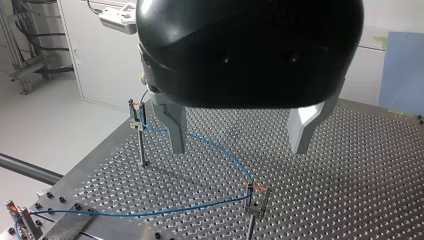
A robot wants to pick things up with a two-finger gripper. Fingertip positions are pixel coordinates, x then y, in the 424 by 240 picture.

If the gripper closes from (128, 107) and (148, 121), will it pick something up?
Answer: Yes

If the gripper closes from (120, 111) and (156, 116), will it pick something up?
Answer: Yes

